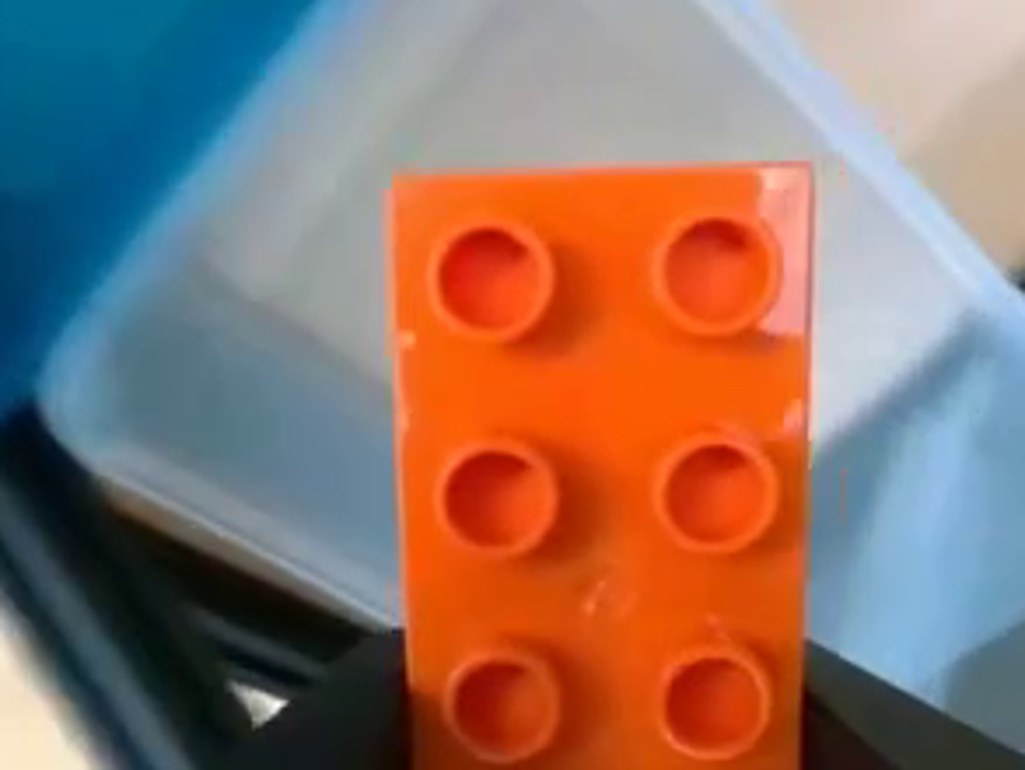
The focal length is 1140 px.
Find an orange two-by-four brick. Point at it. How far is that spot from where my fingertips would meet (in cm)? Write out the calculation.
Where the fingertips would meet: pixel (562, 692), depth ≈ 11.0 cm
Orange two-by-four brick: pixel (599, 288), depth ≈ 8.3 cm
Forward = object depth - fingertip depth = 8.3 - 11.0 = -2.7 cm
Right of the fingertips ≈ 0.0 cm
Down from the fingertips ≈ -3.4 cm
Straight-line distance = √(forward² + right² + down²) = √((-2.7)² + 0.0² + (-3.4)²) = 4.3 cm
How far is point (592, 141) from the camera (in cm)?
23.6
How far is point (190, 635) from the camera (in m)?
0.19
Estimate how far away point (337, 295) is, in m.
0.26
